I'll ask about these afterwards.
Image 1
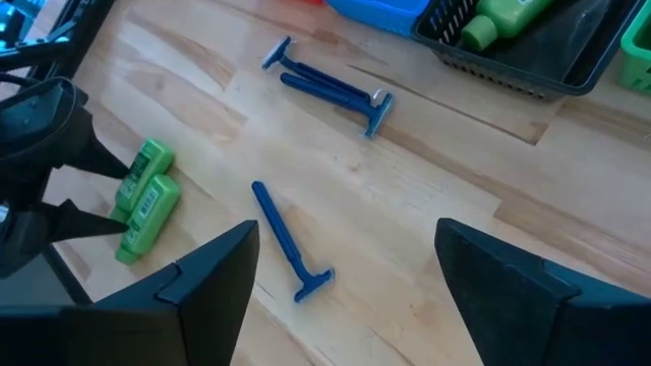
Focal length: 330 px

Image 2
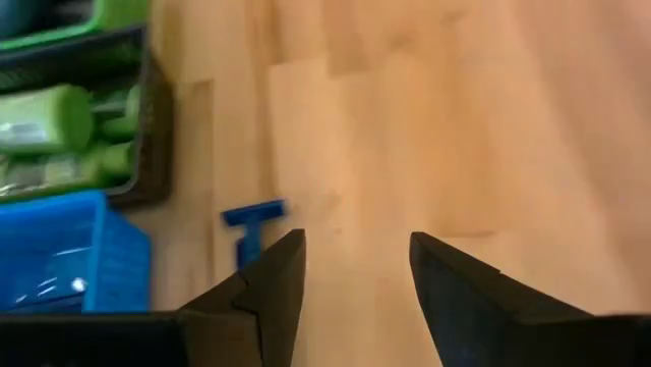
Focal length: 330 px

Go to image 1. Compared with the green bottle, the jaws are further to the right in the image.
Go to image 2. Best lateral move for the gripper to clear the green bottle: right.
